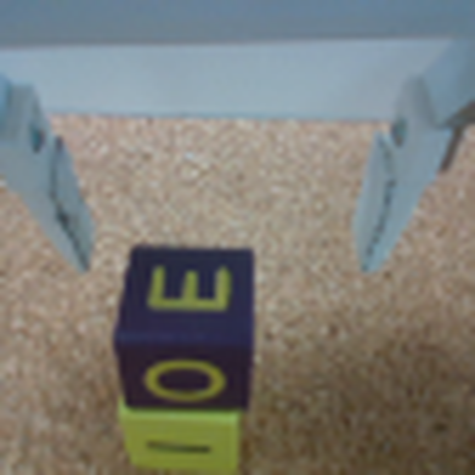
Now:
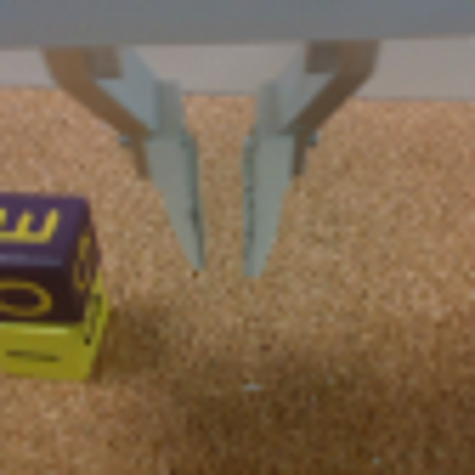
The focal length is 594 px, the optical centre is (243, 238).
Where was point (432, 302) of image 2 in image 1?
out of view
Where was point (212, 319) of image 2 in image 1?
[367, 389]
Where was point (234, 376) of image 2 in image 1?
[413, 464]
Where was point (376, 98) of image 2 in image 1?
out of view
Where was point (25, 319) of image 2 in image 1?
[181, 405]
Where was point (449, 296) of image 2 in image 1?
out of view
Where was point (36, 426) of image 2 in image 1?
out of view
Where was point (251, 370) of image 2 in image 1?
[432, 456]
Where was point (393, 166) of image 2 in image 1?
out of view
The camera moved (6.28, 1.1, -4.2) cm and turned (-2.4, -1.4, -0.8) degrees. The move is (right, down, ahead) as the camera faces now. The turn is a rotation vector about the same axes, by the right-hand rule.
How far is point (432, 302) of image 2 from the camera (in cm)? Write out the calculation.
In image 1: out of view, so can't triangulate
Depth ≈ 26.7 cm
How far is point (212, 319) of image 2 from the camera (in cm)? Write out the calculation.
In image 1: (367, 389)
Lens distortion: small
Corrected for the turn = (367, 389) rotated by (2.4, 1.4, 0.8) degrees = (379, 365)
Shift in x = 379 - 212 = 167 px
Pixels from centre = 379 - 243 = 136 px
Depth = (focal length × move right - pixels from centre × move ahead) / shift = (594 × 6.28 - 136 × (-4.2)) / 167 = (3730.32 - (-571.2)) / 167 = 4301.52 / 167 = 25.8 cm
